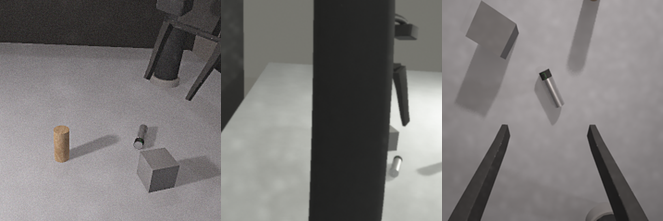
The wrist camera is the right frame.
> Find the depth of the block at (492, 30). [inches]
7.0 in
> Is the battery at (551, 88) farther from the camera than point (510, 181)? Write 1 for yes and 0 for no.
0
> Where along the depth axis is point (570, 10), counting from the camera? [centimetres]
22.6 cm
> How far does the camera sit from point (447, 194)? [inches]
10.8 in
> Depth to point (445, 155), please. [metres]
0.254 m
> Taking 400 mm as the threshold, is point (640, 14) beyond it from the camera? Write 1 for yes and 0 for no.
0
